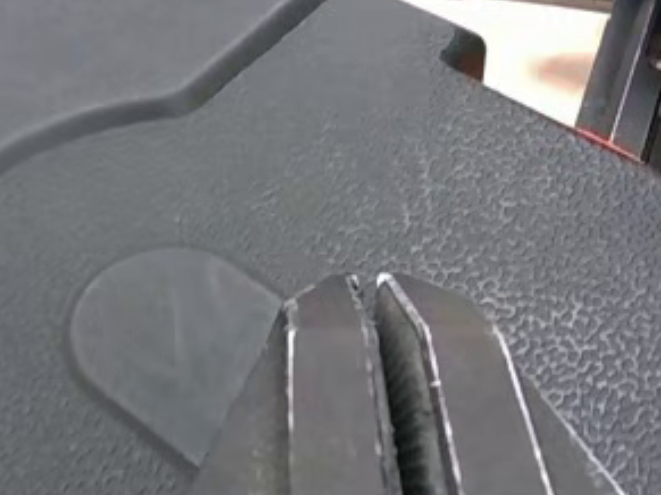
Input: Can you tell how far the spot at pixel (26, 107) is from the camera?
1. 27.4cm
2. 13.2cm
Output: 2.
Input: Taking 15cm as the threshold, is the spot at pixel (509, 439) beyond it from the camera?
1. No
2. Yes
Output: 1.
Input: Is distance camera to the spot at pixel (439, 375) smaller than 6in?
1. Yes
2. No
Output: 1.
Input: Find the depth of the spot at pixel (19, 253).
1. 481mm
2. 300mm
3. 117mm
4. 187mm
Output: 3.
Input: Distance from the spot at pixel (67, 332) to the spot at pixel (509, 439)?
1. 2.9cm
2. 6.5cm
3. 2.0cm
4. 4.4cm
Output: 2.
